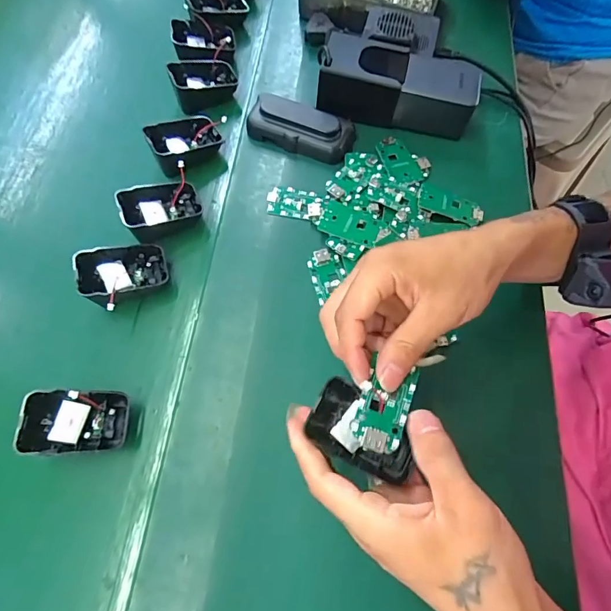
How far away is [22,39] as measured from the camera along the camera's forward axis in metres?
0.69

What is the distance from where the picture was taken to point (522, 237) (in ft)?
0.90

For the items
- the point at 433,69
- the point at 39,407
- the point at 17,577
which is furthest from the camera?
the point at 17,577

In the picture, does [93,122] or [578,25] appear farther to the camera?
[578,25]

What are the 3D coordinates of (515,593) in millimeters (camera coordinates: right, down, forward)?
(97, 132, 200)

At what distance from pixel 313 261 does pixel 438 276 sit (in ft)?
0.48

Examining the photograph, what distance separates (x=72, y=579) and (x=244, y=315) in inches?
32.47

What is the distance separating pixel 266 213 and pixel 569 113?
0.58 m

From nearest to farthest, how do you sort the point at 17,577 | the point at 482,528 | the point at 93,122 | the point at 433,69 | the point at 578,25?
the point at 482,528 < the point at 433,69 < the point at 93,122 < the point at 578,25 < the point at 17,577

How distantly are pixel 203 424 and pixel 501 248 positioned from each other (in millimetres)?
246

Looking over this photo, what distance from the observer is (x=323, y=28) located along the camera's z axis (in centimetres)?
47.2

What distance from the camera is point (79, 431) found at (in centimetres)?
32.6

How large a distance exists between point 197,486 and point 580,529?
32.0 cm

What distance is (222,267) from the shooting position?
0.39 meters

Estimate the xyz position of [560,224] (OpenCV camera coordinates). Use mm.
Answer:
(177, -57, 286)

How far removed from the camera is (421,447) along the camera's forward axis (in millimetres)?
237

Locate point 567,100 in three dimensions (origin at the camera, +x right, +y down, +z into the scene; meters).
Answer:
(0.407, -0.318, 0.631)

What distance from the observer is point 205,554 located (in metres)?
0.30

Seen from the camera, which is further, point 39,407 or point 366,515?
point 39,407

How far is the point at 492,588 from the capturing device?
200 millimetres

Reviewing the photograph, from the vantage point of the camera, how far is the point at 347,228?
1.258 feet

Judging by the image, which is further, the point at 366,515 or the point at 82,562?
the point at 82,562

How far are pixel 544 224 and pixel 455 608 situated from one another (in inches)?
9.07
